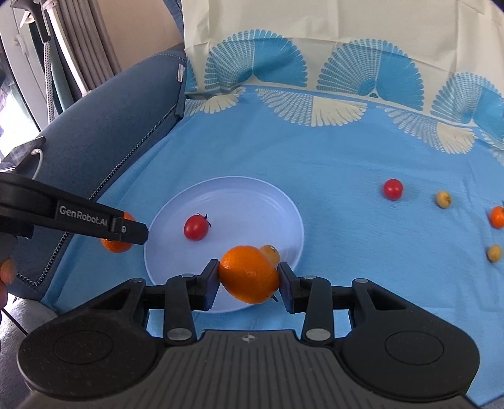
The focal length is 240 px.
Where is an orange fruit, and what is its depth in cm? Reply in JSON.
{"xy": [247, 273], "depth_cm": 12.0}
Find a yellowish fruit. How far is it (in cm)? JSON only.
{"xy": [443, 198], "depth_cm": 26.5}
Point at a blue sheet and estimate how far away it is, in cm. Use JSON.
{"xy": [420, 250], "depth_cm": 24.0}
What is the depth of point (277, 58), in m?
0.464
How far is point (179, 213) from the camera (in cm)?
32.0
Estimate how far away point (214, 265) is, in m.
0.127
